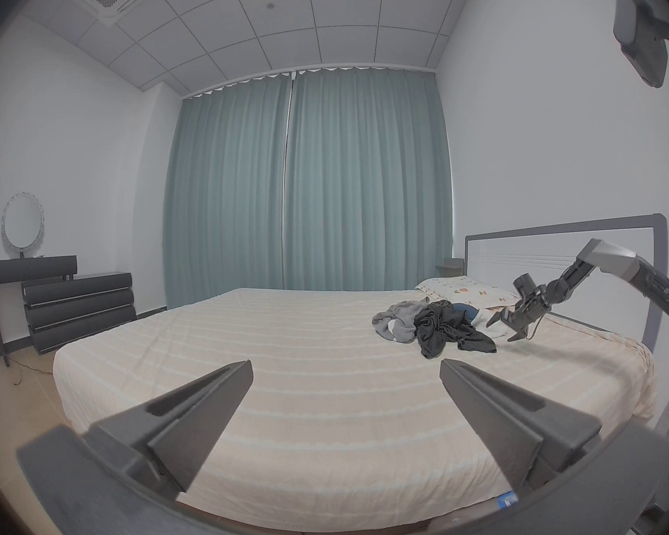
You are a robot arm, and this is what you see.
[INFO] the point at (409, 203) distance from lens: 185.7 centimetres
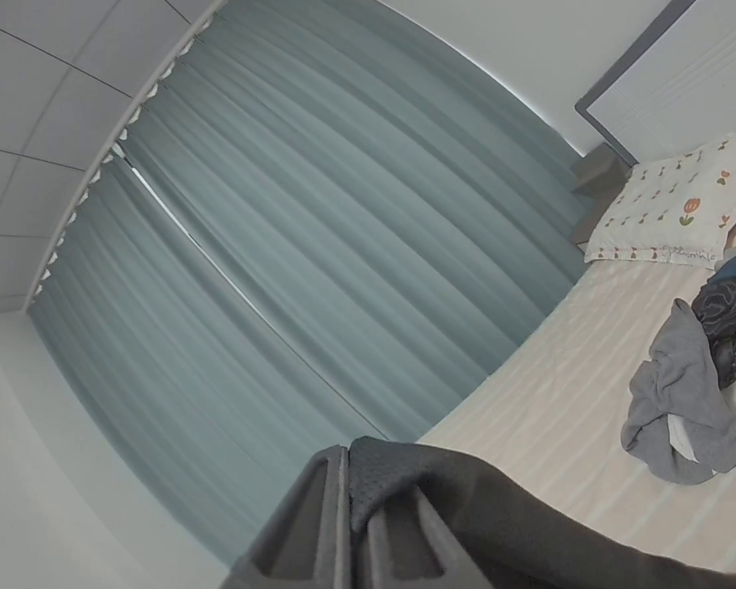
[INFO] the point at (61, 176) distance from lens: 163.2 centimetres
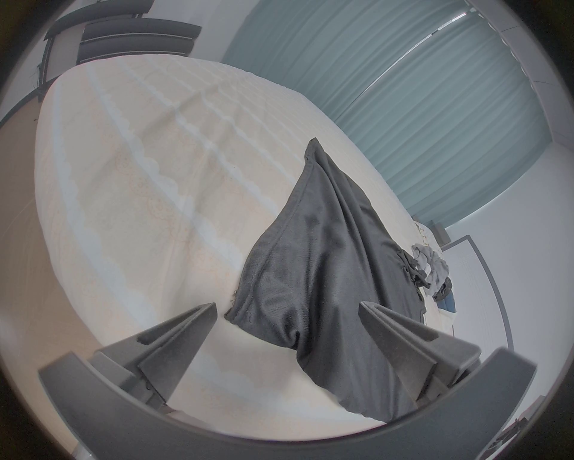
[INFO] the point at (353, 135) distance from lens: 128.2 centimetres
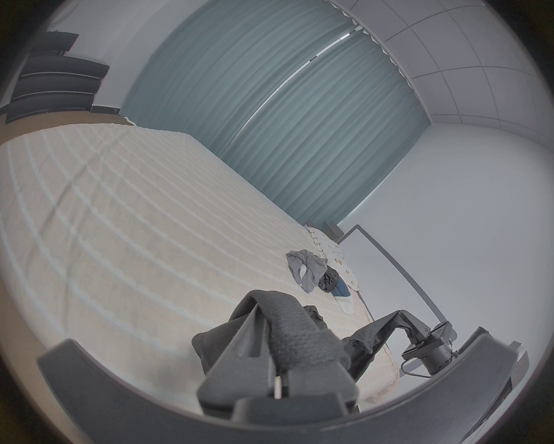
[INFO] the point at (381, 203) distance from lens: 155.2 centimetres
